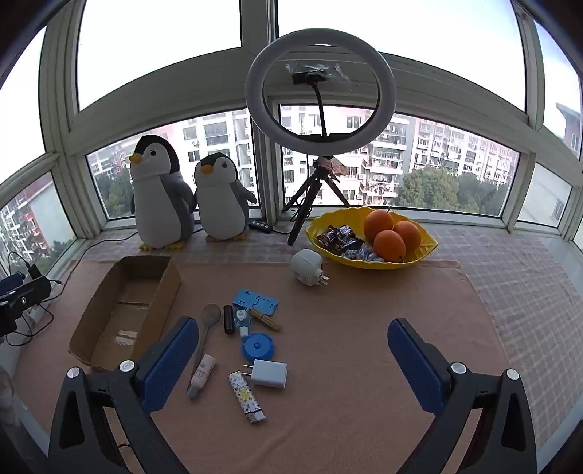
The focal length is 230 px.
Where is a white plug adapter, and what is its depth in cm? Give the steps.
Location: (306, 262)
Opposite edges: (302, 250), (313, 285)
Span in pixels = √((313 − 302)² + (285 − 250)²) = 37 px
Actual span ≈ 6.9 cm
Distance from the camera = focal length × actual span / span in pixels = 230 × 6.9 / 37 = 42.9 cm
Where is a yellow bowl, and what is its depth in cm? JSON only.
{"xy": [349, 216], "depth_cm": 56.0}
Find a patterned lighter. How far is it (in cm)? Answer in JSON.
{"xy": [247, 402], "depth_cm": 25.0}
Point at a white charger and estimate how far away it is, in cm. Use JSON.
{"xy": [266, 372], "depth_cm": 27.4}
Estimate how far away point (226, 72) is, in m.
0.341
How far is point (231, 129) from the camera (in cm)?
49.5
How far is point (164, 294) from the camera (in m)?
0.361
